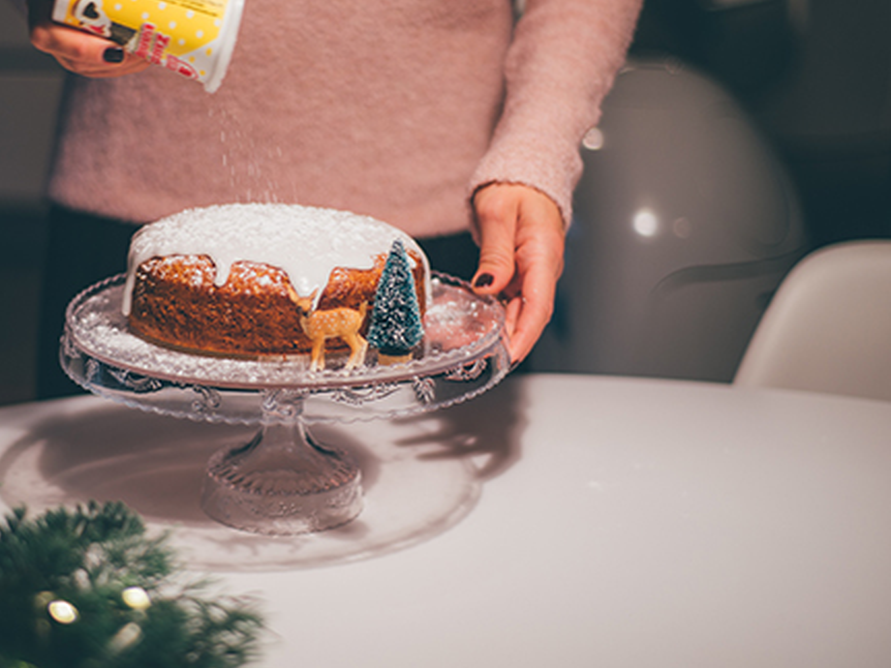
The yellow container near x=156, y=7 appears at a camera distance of one hundred four centimetres.
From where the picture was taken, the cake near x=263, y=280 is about one hundred nine centimetres away.
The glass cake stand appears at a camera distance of one hundred three centimetres.
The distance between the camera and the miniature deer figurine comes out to one hundred three centimetres.
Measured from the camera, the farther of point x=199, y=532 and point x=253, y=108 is point x=253, y=108.
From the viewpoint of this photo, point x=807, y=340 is one hundred thirty-two centimetres away.
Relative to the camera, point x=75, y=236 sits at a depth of one hundred thirty-seven centimetres.
